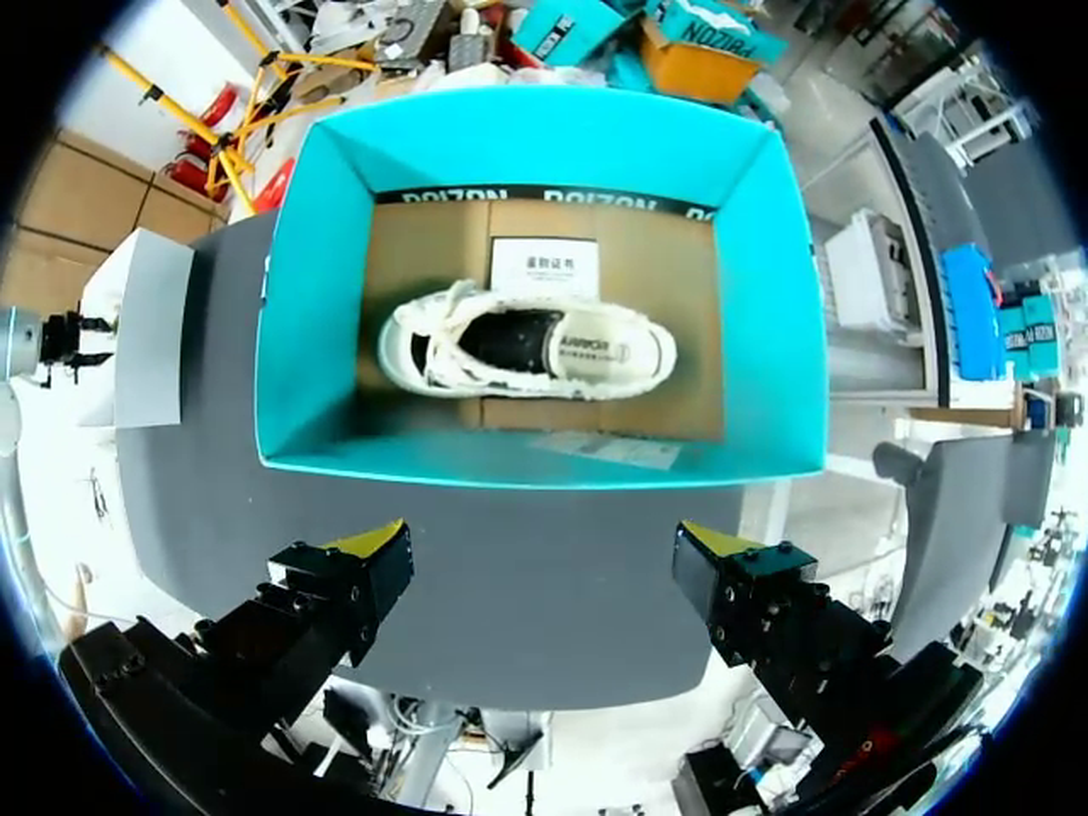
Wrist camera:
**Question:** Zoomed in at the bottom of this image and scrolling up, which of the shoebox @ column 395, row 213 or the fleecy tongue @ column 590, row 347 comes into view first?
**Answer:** the fleecy tongue

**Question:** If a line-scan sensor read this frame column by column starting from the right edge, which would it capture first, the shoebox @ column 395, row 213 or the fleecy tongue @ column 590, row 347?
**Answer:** the fleecy tongue

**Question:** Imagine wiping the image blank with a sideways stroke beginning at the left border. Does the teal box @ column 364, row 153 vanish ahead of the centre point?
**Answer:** yes

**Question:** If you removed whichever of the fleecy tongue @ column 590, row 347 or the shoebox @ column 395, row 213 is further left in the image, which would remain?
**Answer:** the fleecy tongue

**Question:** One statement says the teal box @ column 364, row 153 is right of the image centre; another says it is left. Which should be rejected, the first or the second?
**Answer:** the first

